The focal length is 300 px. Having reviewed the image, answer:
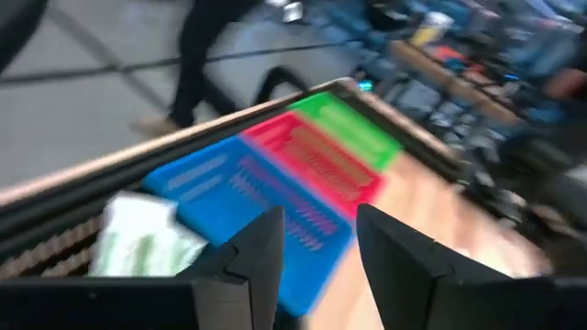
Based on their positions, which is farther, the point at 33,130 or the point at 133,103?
the point at 133,103

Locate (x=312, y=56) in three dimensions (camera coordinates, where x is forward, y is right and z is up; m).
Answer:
(3.642, 0.207, 1.368)

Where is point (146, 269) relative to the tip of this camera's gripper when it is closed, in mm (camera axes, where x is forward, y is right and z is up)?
(77, -105, -45)

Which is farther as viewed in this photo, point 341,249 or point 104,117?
point 104,117

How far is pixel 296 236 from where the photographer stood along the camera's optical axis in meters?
0.308

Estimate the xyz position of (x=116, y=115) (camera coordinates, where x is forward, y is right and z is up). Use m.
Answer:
(1.565, -0.952, 0.275)

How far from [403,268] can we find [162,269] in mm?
167

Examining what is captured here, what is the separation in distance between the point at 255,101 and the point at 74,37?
206.6cm

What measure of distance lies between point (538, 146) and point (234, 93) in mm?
2063

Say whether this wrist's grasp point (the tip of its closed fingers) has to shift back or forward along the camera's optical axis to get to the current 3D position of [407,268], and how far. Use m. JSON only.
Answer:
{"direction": "back", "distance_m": 0.041}

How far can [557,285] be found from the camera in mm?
35

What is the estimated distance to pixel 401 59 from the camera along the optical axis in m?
1.692

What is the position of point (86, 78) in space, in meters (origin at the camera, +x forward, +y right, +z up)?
(1.686, -1.197, 0.513)

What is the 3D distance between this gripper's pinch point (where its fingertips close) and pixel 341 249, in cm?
15.0

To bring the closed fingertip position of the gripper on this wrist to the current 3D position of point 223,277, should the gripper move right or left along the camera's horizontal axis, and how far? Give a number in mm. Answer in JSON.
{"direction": "left", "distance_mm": 24}

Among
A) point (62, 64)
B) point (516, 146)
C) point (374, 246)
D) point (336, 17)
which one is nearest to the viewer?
point (374, 246)

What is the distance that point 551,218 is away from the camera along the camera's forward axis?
217 millimetres

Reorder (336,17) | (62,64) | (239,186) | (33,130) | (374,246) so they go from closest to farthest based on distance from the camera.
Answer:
(374,246)
(239,186)
(33,130)
(62,64)
(336,17)

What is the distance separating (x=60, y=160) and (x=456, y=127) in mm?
2959

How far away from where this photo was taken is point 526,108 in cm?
171.3

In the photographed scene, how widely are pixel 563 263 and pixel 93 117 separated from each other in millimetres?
1797

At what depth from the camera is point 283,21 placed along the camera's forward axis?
4.133 meters

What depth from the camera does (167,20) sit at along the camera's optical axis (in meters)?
2.705

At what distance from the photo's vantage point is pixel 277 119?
36.5 centimetres

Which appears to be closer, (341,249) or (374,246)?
(374,246)

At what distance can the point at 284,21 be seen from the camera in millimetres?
4133

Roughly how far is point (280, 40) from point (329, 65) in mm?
673
